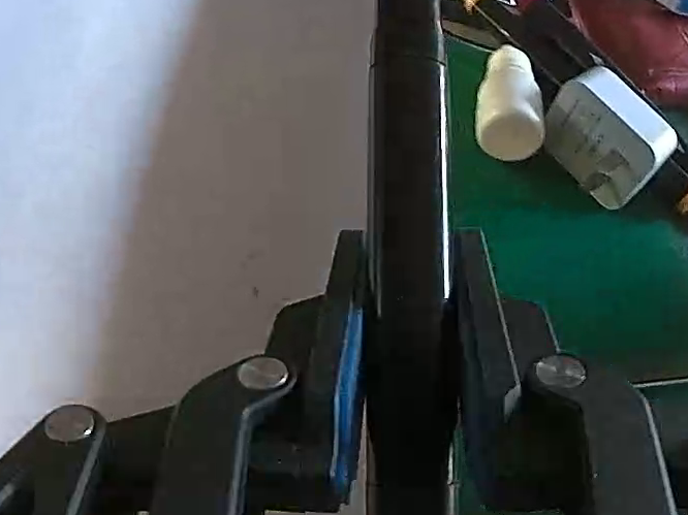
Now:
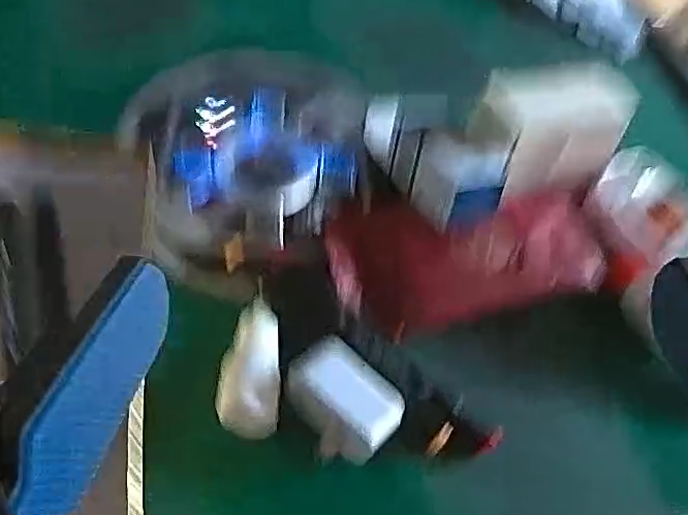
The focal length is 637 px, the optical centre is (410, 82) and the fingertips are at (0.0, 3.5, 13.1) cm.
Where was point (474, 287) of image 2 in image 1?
out of view
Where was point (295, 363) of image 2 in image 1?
[566, 87]
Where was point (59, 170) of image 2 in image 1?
out of view
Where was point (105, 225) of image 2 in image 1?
out of view
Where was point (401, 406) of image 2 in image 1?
[671, 135]
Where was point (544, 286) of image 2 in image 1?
out of view
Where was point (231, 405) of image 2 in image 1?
[497, 117]
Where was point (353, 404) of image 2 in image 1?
[635, 119]
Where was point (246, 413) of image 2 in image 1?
[514, 124]
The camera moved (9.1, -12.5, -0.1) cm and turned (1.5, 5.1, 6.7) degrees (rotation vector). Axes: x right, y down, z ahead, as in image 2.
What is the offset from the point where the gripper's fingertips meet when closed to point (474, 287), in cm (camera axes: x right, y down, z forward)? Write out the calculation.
In image 1: out of view, so can't triangulate
Depth by eye ≈ 32.2 cm
Right of the camera ≈ 3.4 cm
Down from the camera ≈ 10.8 cm
Offset = (right, down, depth) - fingertips = (3.4, 10.8, 32.2) - (0.0, 3.5, 13.1) = (3.4, 7.3, 19.1) cm
Between the fingers? no
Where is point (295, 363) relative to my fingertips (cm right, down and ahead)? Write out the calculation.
In image 1: (566, 87)
Lens distortion: too large to triangulate
Depth by eye ≈ 27.3 cm
Right of the camera ≈ -5.4 cm
Down from the camera ≈ 13.2 cm
Offset = (right, down, depth) - fingertips = (-5.4, 13.2, 27.3) - (0.0, 3.5, 13.1) = (-5.4, 9.7, 14.2) cm
Between the fingers? no
